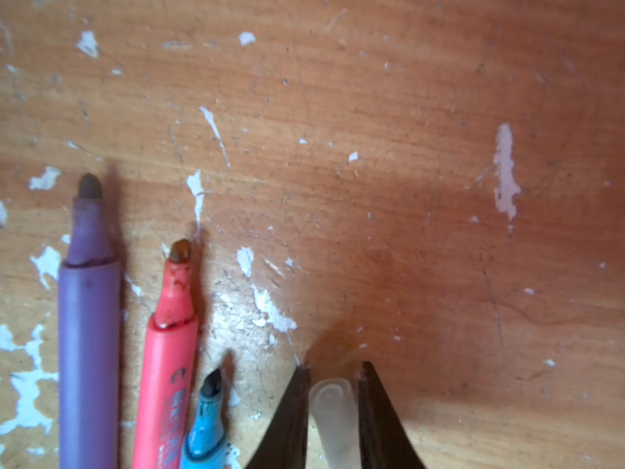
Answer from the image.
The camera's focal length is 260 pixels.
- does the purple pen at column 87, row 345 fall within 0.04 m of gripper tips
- No
